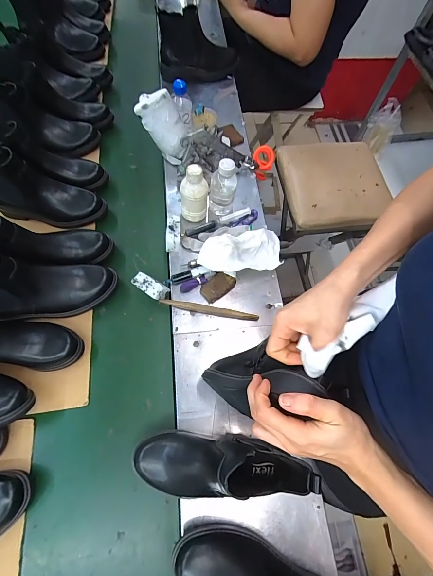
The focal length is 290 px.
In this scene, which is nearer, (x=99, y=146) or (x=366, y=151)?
(x=99, y=146)

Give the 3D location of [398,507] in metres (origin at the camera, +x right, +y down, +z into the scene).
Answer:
(0.172, 0.208, 0.273)

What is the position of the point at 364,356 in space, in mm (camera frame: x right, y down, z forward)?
(165, 77, 320)

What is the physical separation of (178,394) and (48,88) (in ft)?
2.567

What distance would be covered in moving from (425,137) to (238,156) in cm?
134.2

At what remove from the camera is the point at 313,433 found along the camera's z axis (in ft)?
0.930

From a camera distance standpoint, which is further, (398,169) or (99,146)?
(398,169)

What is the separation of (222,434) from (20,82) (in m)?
0.872

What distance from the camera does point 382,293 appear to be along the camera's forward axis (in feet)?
1.090

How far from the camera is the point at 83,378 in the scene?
549 millimetres

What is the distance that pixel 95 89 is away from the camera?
85.4 cm

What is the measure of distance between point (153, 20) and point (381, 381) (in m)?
1.615

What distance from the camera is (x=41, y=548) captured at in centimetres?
45.0

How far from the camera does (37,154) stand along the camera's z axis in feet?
2.106

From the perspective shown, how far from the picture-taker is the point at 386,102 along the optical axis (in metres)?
1.250

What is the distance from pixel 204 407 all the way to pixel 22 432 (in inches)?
12.78

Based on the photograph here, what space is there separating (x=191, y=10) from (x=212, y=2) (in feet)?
1.742

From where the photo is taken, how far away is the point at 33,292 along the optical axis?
544mm

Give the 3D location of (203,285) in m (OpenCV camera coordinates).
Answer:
(-0.027, -0.006, 0.602)

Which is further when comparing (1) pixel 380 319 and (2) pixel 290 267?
(2) pixel 290 267

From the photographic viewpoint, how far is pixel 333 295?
11.95 inches

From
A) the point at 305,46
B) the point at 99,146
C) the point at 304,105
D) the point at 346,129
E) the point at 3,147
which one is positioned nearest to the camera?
the point at 3,147

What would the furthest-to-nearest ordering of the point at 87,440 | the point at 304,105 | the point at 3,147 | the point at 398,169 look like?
the point at 398,169 → the point at 304,105 → the point at 3,147 → the point at 87,440
